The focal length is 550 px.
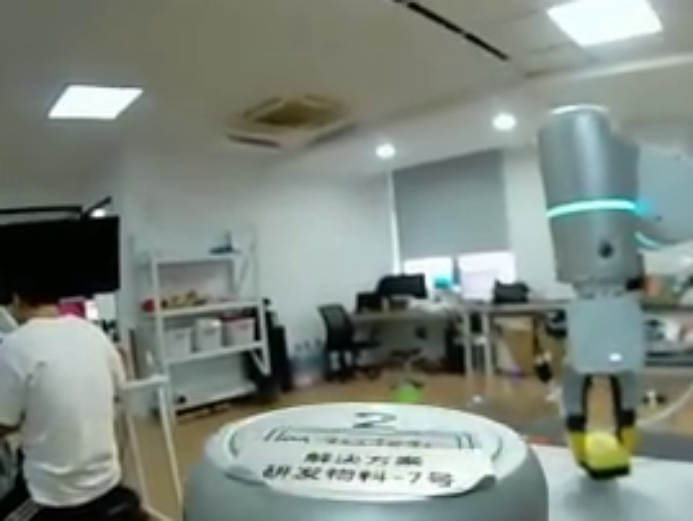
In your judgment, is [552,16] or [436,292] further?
[436,292]

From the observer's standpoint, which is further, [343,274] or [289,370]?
[343,274]

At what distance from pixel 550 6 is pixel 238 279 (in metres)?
3.831

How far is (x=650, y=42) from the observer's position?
3.189 m

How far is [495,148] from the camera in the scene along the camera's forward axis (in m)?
5.683

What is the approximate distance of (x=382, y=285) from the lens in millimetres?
6060

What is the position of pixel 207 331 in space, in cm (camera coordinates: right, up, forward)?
(-131.8, -64.2, 502.3)

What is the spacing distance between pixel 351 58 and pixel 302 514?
389.5cm

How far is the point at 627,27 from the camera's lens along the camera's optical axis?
2984 mm

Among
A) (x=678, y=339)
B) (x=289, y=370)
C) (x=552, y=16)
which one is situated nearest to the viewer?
(x=678, y=339)

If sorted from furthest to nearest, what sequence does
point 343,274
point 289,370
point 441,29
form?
point 343,274 → point 289,370 → point 441,29

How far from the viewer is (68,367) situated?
4.910ft

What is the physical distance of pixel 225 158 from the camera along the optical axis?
5.530 metres

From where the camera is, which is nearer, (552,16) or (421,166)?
(552,16)

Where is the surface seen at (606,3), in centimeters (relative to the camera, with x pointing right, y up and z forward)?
(148.4, 160.0, 273.9)

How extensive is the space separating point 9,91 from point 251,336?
322.6 cm

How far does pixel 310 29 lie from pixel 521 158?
10.207 ft

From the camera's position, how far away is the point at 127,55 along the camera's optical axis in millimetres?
3168

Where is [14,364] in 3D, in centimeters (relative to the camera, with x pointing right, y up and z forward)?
(-99.9, -26.6, 139.7)

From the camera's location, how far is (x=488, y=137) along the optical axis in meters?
5.476

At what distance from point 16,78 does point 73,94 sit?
1.520ft

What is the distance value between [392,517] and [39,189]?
6237 mm

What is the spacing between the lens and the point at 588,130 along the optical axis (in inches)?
20.57
